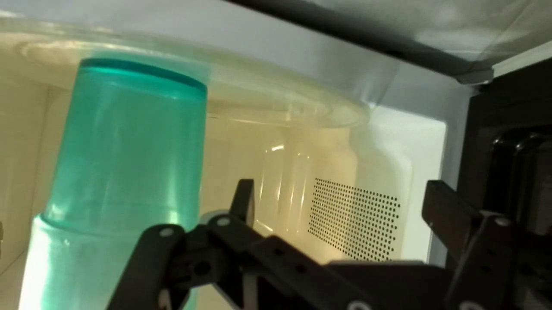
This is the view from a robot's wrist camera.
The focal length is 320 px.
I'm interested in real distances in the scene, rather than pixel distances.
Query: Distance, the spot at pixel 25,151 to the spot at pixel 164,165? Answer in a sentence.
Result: The distance from the spot at pixel 25,151 to the spot at pixel 164,165 is 220 mm.
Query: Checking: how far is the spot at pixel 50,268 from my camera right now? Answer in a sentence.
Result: The spot at pixel 50,268 is at a depth of 151 mm.
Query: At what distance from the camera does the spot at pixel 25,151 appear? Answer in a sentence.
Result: The spot at pixel 25,151 is at a depth of 291 mm.
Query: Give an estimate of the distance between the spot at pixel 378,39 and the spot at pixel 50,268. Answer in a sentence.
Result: The distance of the spot at pixel 378,39 from the spot at pixel 50,268 is about 234 mm.
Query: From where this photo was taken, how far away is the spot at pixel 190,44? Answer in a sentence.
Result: In camera coordinates, the spot at pixel 190,44 has a depth of 149 mm.
